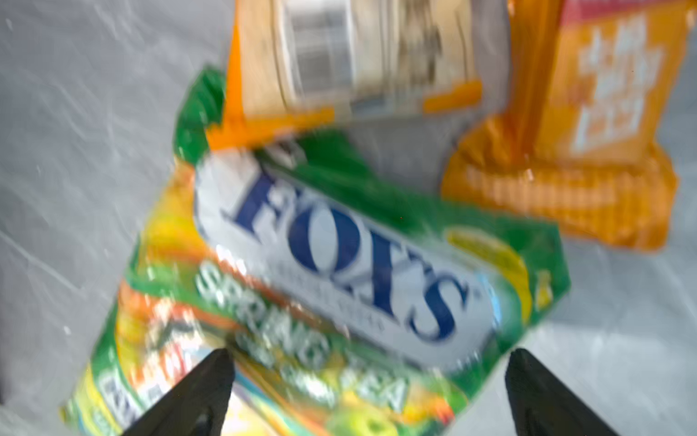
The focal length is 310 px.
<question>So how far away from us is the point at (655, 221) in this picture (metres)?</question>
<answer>0.089 metres</answer>
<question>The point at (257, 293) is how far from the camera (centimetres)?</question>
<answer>8.5 centimetres</answer>
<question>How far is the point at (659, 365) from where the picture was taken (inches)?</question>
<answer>4.2 inches</answer>
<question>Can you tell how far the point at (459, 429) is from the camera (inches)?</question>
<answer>5.2 inches</answer>
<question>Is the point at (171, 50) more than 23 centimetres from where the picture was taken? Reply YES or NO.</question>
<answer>NO</answer>
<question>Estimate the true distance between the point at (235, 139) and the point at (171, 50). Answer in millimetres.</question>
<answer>58 millimetres</answer>
